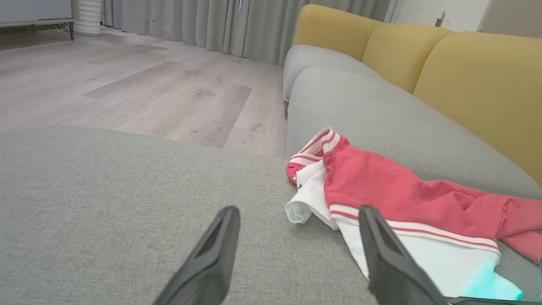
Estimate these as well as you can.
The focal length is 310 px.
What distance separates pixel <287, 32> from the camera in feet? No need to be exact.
11 feet.
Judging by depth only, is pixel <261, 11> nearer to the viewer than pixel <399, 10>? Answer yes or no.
No.
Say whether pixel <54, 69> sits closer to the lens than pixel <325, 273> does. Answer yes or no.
No.
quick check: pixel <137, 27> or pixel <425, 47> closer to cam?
Pixel <425, 47>.
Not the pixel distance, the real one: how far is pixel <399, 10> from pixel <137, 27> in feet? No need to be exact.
9 feet.
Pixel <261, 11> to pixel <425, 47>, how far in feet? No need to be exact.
7 feet.
